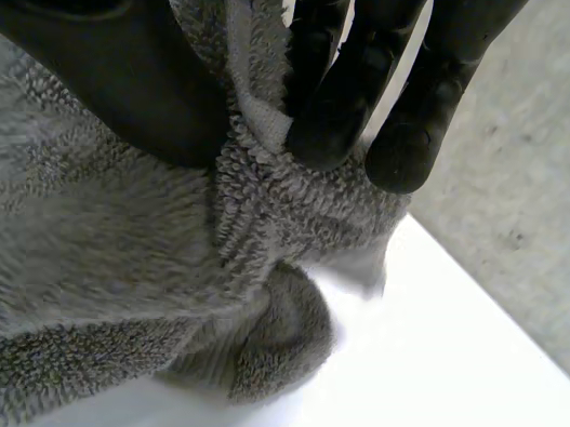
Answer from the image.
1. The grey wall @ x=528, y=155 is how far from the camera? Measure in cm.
Estimated at 51.6 centimeters.
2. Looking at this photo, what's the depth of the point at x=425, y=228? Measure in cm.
Roughly 59.5 centimeters from the viewpoint.
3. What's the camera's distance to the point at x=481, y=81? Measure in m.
0.540 meters from the camera.
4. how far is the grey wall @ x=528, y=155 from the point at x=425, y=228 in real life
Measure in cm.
Close to 15.5 centimeters.
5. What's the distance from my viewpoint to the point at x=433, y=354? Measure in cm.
I'd say 40.2 centimeters.
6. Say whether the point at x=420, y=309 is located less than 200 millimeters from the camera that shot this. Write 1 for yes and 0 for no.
0
